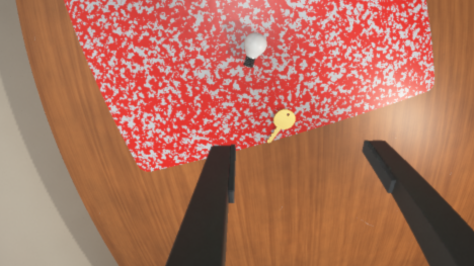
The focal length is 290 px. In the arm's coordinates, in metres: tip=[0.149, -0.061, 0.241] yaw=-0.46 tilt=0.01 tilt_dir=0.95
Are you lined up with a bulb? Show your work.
Bulb: at (253, 48)
Going straight down, the gripper lands at: (261, 39)
Error right in the picture ≈ -0.009 m
Error up in the picture ≈ -0.009 m
Picture right, in the arm's axes = (cos(yaw), sin(yaw)) = (cos(-0.46), sin(-0.46)) = (0.896, -0.444)
Picture up, in the arm's axes = (-sin(yaw), cos(yaw)) = (0.444, 0.896)
Move = error right × picture right + error up × picture up = -0.009 × (0.896, -0.444) + (-0.009) × (0.444, 0.896) = (-0.012, -0.004) m
Goal = tip + move = (0.149, -0.061) + (-0.012, -0.004) = (0.137, -0.065) m
Distance to move = √((-0.012)² + (-0.004)²) = 0.013 m
Lined up (within 0.02 m)? 0.013 < 0.02, so yes
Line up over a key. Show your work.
Key: at (282, 121)
Going straight down, the gripper lands at: (261, 39)
Error right in the picture ≈ 0.028 m
Error up in the picture ≈ -0.107 m
Picture right, in the arm's axes = (cos(yaw), sin(yaw)) = (cos(-0.46), sin(-0.46)) = (0.896, -0.444)
Picture up, in the arm's axes = (-sin(yaw), cos(yaw)) = (0.444, 0.896)
Move = error right × picture right + error up × picture up = 0.028 × (0.896, -0.444) + (-0.107) × (0.444, 0.896) = (-0.022, -0.108) m
Goal = tip + move = (0.149, -0.061) + (-0.022, -0.108) = (0.127, -0.169) m
Distance to move = √((-0.022)² + (-0.108)²) = 0.110 m
Lined up before the move (within 0.02 m)? 0.110 ≥ 0.02, so no
